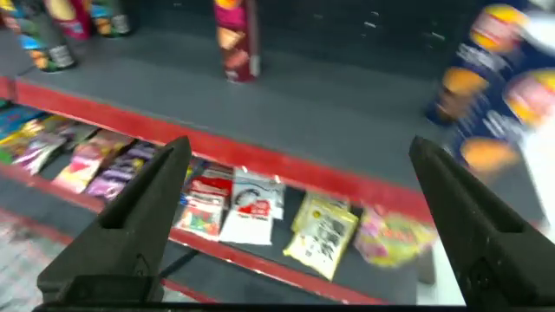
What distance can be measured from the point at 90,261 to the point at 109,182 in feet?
3.029

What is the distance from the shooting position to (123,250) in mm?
72

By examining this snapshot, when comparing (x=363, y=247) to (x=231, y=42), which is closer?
(x=231, y=42)

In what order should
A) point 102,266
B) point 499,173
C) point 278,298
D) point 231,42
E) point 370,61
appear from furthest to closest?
point 278,298, point 370,61, point 231,42, point 499,173, point 102,266

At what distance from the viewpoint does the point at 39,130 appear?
1002 mm

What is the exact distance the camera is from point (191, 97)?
1.657 ft

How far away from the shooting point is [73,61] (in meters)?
0.552

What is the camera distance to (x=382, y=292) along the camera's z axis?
2.280 feet

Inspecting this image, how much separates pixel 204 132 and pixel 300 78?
227 mm

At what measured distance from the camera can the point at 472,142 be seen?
308mm

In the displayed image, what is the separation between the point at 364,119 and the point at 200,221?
0.526 meters

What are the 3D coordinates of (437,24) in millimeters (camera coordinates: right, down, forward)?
(281, -239, 504)

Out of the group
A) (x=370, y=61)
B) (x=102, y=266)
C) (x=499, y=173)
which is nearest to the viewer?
(x=102, y=266)

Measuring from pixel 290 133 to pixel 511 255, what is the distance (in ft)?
1.243

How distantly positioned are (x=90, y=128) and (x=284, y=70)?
0.835 m

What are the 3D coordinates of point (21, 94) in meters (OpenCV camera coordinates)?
(-0.484, -0.121, 0.530)

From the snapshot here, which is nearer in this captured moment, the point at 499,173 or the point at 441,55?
the point at 499,173

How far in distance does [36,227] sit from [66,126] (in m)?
0.511

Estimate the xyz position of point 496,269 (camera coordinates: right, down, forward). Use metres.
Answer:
(0.056, 0.029, 0.074)

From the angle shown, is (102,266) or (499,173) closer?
(102,266)

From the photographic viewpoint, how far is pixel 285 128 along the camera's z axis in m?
0.448

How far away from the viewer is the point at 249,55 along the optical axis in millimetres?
498

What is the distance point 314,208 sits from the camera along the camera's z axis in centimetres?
81.0
